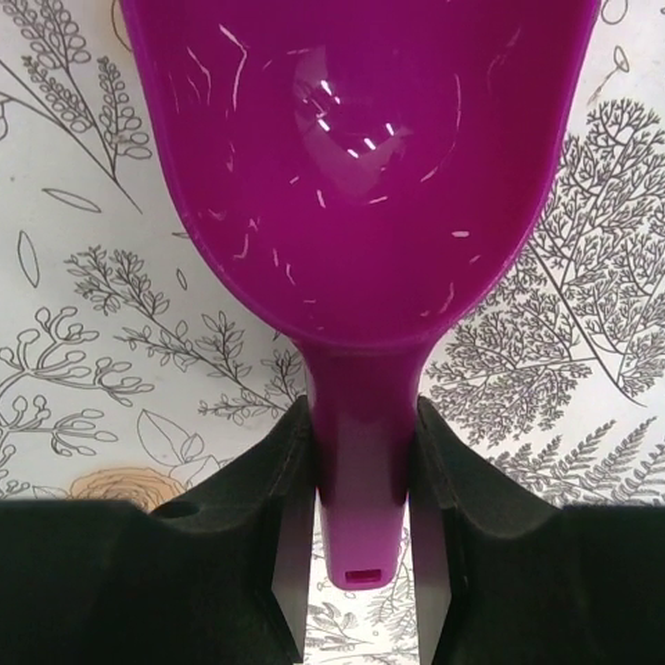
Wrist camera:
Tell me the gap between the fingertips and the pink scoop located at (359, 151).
Approx. 3.2 inches
